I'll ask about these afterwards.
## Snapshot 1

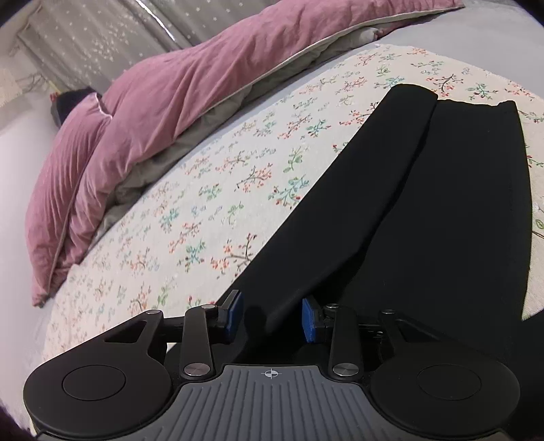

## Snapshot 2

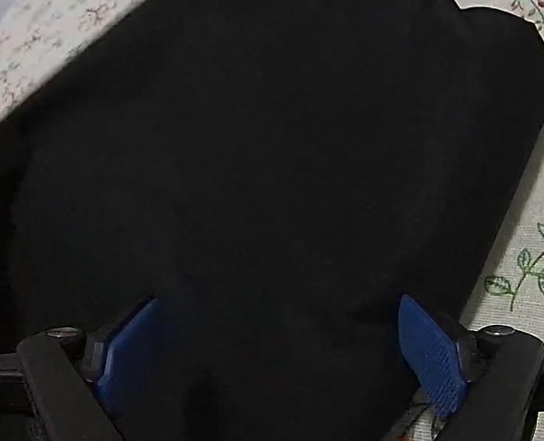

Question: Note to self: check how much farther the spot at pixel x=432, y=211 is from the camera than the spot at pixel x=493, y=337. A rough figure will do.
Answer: Around 3 inches.

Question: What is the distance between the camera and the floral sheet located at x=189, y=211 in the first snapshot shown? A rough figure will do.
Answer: Around 13 inches.

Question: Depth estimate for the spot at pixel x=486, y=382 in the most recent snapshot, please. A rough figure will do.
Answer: Around 3 inches.

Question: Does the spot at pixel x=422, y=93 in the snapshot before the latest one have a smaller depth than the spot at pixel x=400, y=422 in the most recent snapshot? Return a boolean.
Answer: False

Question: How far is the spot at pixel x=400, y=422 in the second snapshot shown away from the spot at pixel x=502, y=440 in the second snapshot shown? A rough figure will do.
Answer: Around 3 inches.

